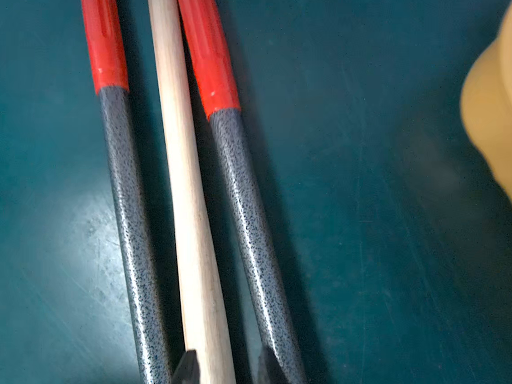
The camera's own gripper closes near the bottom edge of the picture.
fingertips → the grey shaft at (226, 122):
0.154 m
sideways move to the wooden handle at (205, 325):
Left 0.011 m
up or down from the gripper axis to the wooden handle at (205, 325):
Down
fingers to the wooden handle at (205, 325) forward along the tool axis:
0.080 m
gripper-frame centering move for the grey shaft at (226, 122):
Right 0.003 m / up 0.044 m
